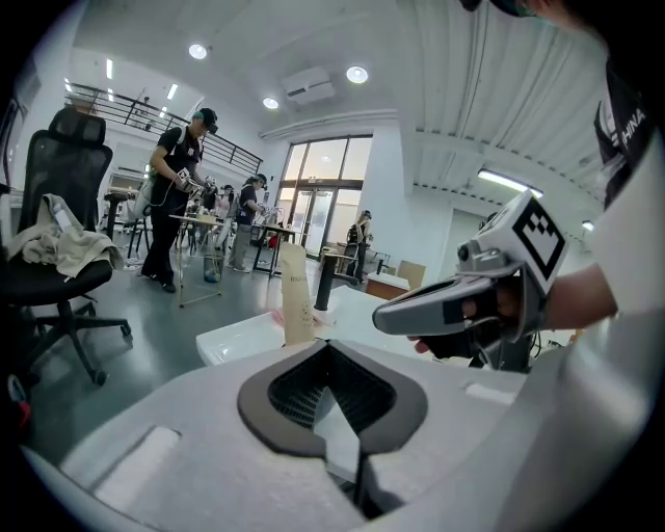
which one is more distant the spot at pixel (301,163) or the spot at pixel (254,268)
Format: JSON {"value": "spot at pixel (301,163)"}
which one is more distant the spot at pixel (328,220) or the spot at pixel (443,222)
Format: JSON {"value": "spot at pixel (328,220)"}
which one is more distant the spot at pixel (426,186) or the spot at pixel (400,343)
Format: JSON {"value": "spot at pixel (426,186)"}
Say the depth of the spot at pixel (195,264). Report lengths in m. Format: JSON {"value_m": 1.7}
